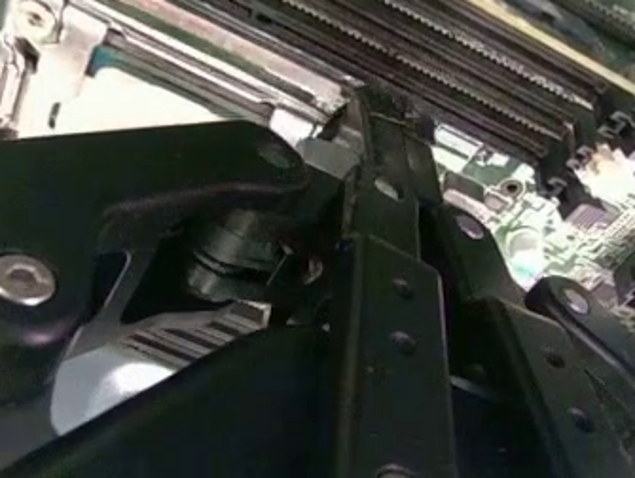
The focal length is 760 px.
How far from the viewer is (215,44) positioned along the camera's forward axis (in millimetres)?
159

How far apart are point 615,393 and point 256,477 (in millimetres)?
59

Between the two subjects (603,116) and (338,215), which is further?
(603,116)

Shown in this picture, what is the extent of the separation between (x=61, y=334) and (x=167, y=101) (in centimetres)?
10.6

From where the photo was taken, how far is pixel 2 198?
0.077 meters

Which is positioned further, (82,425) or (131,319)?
(131,319)

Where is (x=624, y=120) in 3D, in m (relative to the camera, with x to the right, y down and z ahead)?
(0.061, -0.024, 0.147)

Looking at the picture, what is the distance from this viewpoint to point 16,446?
0.068 m

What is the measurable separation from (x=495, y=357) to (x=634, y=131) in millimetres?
75

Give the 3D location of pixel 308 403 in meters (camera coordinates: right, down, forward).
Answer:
(-0.001, 0.017, 0.079)

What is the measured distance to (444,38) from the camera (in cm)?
15.2

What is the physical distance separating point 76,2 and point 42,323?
0.353ft

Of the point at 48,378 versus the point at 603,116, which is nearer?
the point at 48,378

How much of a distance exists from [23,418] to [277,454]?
0.024 meters

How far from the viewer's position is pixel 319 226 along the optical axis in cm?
11.4

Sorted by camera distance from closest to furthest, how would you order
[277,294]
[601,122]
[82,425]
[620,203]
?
[82,425], [277,294], [601,122], [620,203]

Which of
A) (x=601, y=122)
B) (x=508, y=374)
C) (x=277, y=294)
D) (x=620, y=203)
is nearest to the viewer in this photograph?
(x=508, y=374)

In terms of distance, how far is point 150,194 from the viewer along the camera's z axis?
9.0cm

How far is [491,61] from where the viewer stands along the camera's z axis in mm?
154

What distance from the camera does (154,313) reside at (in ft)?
0.339

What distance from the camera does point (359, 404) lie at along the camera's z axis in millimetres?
72

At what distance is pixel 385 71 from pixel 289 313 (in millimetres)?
70

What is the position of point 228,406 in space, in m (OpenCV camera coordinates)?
(-0.008, 0.016, 0.074)
